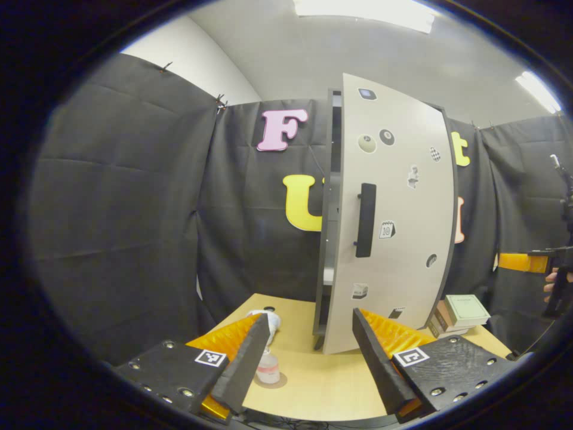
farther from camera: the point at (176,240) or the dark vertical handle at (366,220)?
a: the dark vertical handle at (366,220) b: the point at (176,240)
b

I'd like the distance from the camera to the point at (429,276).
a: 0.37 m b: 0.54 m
a

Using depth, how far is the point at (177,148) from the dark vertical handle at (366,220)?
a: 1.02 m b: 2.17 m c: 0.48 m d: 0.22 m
a

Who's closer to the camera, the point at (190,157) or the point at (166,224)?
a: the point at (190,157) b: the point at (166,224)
b

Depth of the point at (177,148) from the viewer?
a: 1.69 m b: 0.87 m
b

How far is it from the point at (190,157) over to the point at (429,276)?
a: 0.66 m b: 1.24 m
b

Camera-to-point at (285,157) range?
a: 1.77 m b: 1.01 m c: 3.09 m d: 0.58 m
b

